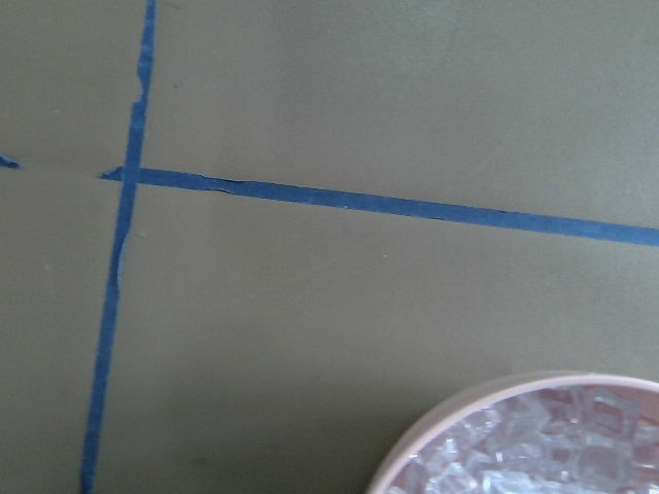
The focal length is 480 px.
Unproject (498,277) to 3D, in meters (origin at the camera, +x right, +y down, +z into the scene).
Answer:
(0.101, 0.019, 0.285)

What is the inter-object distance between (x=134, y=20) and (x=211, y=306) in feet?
0.61

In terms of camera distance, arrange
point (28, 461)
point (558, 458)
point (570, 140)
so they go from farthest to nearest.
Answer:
point (28, 461) → point (570, 140) → point (558, 458)

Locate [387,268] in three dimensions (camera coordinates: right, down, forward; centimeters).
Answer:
(3.5, 1.4, 29.0)

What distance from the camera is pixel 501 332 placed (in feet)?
0.94

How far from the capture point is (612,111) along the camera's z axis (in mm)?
280

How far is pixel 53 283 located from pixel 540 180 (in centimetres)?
31.0

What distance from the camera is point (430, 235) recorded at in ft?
0.94

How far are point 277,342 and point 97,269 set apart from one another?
124mm

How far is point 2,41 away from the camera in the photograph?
1.006 feet

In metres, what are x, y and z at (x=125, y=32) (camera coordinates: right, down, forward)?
(-0.130, -0.135, 0.301)

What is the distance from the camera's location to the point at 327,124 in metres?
0.29

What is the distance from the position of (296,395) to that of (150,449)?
0.10 meters

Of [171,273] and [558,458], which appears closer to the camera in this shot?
[558,458]

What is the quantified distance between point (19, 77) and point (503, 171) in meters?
0.31

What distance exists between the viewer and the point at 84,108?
0.993 feet

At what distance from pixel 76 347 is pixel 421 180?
0.24 metres

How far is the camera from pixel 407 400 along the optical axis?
0.948 feet

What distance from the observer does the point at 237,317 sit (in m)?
0.30

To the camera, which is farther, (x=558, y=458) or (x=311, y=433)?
(x=311, y=433)

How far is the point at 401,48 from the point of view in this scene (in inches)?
11.37

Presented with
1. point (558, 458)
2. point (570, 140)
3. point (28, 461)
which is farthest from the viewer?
point (28, 461)

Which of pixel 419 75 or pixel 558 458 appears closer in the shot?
pixel 558 458
